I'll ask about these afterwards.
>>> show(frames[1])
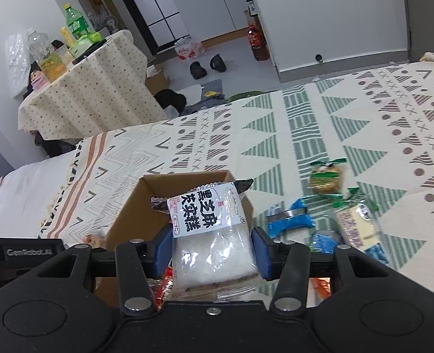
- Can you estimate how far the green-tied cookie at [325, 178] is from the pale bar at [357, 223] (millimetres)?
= 105
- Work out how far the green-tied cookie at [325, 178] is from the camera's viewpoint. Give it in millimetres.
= 344
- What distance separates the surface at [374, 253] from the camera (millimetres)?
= 227
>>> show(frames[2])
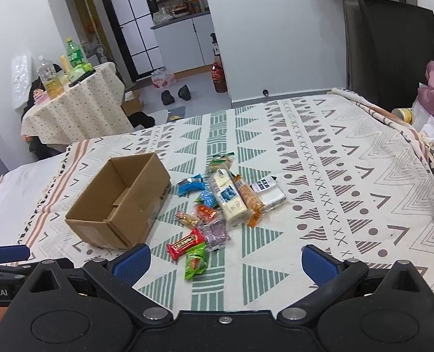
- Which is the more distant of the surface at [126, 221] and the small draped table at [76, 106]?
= small draped table at [76, 106]
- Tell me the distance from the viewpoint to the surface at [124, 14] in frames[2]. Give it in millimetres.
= 2568
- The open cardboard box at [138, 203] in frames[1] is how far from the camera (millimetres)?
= 364
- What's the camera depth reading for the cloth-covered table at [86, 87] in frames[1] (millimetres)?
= 762
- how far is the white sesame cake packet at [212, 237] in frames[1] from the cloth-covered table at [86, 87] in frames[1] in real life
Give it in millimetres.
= 847
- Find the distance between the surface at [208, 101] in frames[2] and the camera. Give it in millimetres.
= 2026
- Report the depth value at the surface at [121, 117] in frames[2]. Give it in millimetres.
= 1119
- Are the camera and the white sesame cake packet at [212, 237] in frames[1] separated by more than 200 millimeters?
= No
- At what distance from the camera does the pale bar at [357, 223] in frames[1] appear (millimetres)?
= 251
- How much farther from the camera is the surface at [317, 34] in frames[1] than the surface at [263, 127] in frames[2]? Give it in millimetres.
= 594
